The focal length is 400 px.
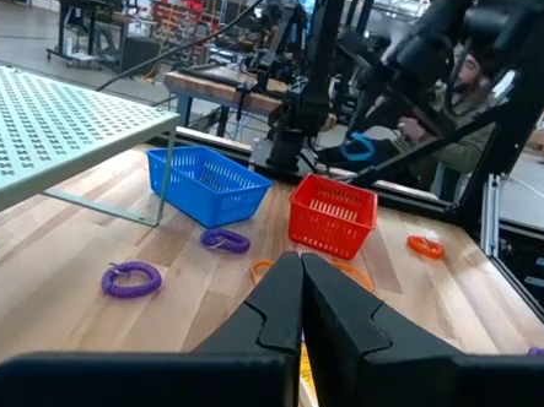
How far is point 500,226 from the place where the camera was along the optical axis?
0.77 m

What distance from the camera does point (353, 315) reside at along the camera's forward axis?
7.0 centimetres

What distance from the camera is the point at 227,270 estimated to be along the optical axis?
0.43 meters

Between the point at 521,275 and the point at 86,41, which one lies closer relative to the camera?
the point at 521,275

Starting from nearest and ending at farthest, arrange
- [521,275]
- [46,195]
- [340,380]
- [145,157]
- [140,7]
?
[340,380] < [46,195] < [145,157] < [521,275] < [140,7]

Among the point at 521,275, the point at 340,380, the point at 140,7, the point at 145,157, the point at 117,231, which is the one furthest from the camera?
the point at 140,7

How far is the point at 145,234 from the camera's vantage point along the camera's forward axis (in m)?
0.46

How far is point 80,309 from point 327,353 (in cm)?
30.6

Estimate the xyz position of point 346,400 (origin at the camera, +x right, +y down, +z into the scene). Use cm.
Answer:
(1.3, 3.3, 6.6)

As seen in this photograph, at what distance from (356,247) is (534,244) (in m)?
0.47

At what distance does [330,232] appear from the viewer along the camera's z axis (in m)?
0.51

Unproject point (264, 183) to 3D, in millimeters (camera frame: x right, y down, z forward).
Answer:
(-11, -28, 559)

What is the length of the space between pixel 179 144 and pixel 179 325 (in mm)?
500

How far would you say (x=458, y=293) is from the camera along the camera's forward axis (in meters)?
0.51

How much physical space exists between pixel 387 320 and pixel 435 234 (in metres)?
0.68

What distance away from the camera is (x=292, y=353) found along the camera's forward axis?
0.06 m

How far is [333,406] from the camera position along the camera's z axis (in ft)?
0.24

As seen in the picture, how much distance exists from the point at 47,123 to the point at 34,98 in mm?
75

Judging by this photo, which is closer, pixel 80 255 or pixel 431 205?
pixel 80 255

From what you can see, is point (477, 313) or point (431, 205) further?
point (431, 205)

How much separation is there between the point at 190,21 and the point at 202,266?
3539 millimetres

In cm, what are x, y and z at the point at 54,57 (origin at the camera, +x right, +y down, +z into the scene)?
(-212.2, -143.2, 381.6)

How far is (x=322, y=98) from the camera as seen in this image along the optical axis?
2.282 ft
